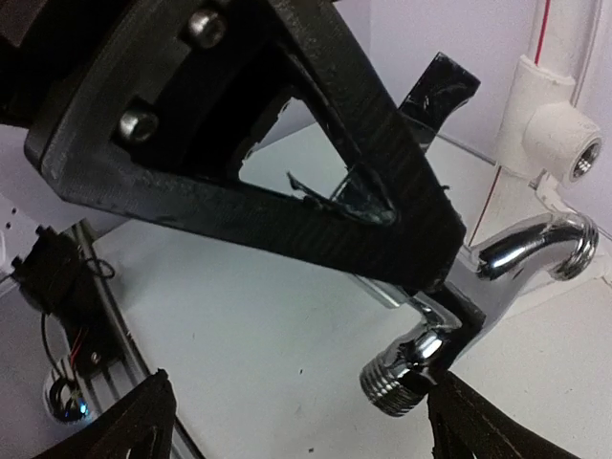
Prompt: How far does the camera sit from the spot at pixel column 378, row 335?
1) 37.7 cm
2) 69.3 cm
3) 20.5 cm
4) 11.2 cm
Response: 1

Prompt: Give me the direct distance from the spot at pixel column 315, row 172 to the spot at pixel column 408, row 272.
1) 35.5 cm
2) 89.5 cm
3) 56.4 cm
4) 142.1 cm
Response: 3

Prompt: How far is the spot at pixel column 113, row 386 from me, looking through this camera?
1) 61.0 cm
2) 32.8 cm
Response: 2

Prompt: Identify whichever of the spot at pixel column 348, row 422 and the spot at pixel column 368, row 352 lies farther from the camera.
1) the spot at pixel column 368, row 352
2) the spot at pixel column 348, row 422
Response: 1

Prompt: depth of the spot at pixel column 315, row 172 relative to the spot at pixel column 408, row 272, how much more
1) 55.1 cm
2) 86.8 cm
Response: 1

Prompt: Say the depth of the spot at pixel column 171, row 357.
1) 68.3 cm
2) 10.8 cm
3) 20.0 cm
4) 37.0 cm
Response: 4

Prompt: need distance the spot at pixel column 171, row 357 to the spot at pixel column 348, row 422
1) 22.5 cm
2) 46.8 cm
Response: 1

